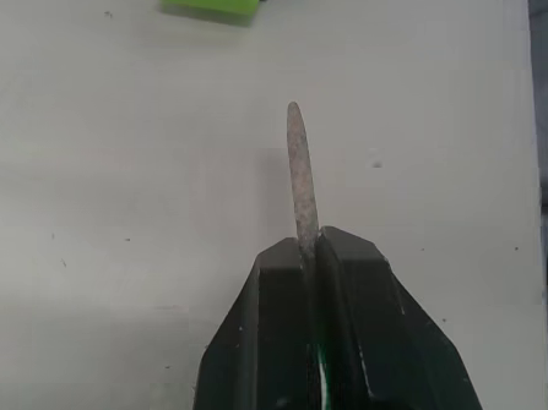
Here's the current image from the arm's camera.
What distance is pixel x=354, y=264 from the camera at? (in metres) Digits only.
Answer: 0.077
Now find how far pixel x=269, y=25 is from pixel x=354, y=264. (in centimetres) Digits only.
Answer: 11.0
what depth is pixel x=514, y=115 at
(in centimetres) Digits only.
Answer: 15.3
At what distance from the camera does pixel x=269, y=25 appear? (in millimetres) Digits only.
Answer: 160
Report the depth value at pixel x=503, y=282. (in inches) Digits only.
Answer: 5.2
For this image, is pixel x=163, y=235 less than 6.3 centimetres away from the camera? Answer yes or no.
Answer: no
